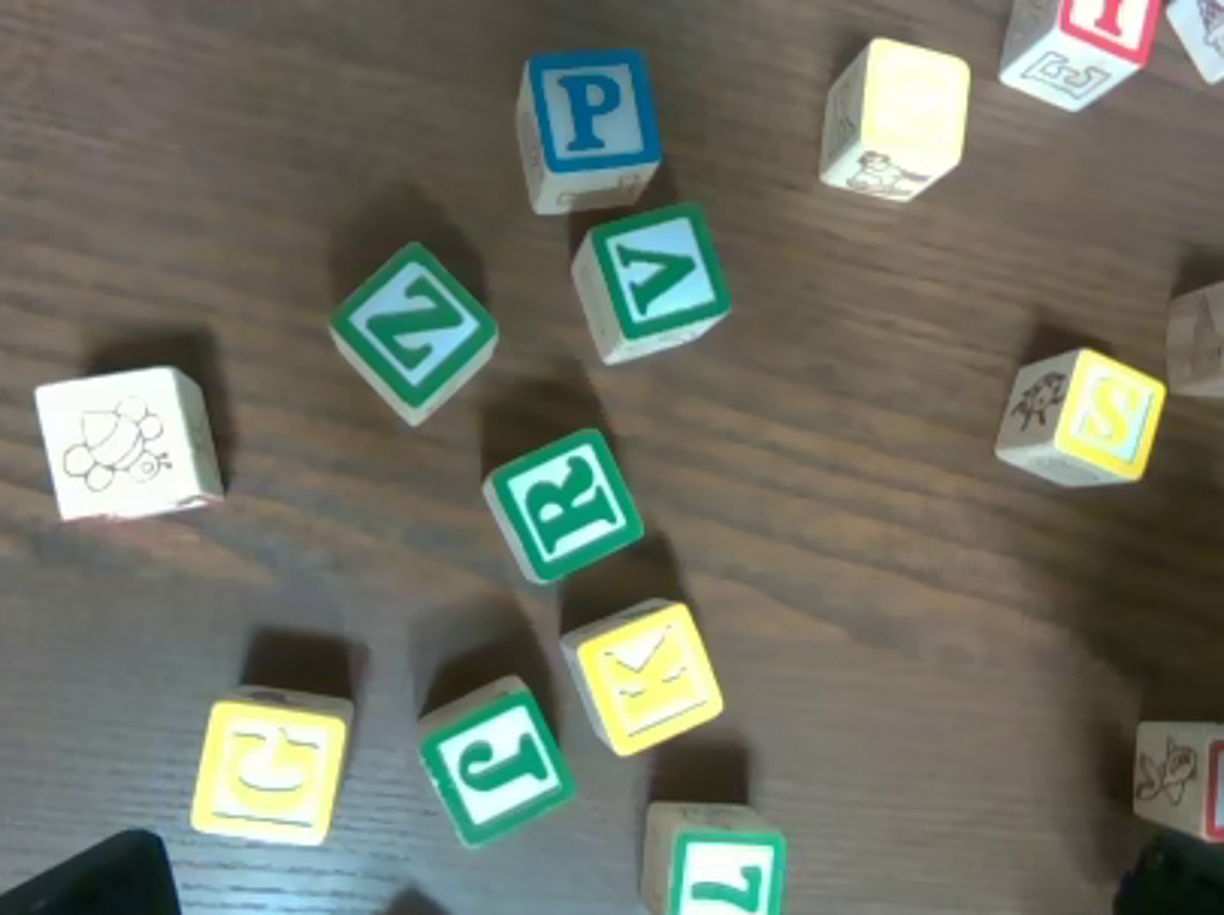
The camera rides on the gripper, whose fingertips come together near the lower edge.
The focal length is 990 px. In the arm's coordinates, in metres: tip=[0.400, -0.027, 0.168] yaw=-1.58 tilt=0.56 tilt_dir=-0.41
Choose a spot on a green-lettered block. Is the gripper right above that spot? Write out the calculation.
Green-lettered block: at (497, 768)
Where the gripper would land: (494, 713)
Offset right in the image ≈ 0.001 m
Offset up in the image ≈ -0.013 m
Image right, in the arm's axes = (cos(yaw), sin(yaw)) = (cos(-1.58), sin(-1.58)) = (-0.009, -1.000)
Image up, in the arm's axes = (-sin(yaw), cos(yaw)) = (1.000, -0.009)
Move = offset right · image right + offset up · image up = 0.001 · (-0.009, -1.000) + (-0.013) · (1.000, -0.009) = (-0.013, -0.001) m
Goal = tip + move = (0.400, -0.027) + (-0.013, -0.001) = (0.387, -0.028) m
Length of the move = √((-0.013)² + (-0.001)²) = 0.013 m
Lined up (within 0.02 m)? 0.013 < 0.02, so yes
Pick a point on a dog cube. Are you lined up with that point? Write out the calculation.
Dog cube: at (584, 110)
Where the gripper would land: (494, 713)
Offset right in the image ≈ 0.019 m
Offset up in the image ≈ 0.149 m
Image right, in the arm's axes = (cos(yaw), sin(yaw)) = (cos(-1.58), sin(-1.58)) = (-0.009, -1.000)
Image up, in the arm's axes = (-sin(yaw), cos(yaw)) = (1.000, -0.009)
Move = offset right · image right + offset up · image up = 0.019 · (-0.009, -1.000) + 0.149 · (1.000, -0.009) = (0.149, -0.020) m
Goal = tip + move = (0.400, -0.027) + (0.149, -0.020) = (0.549, -0.047) m
Length of the move = √(0.149² + (-0.020)²) = 0.150 m
Lined up (within 0.02 m)? 0.150 ≥ 0.02, so no
